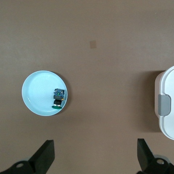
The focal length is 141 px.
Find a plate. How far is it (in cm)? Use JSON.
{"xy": [37, 91], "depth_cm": 57.8}
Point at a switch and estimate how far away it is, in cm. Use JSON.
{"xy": [58, 97], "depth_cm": 54.5}
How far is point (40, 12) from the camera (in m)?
0.539
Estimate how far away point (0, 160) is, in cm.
62.1
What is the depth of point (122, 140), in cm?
59.6
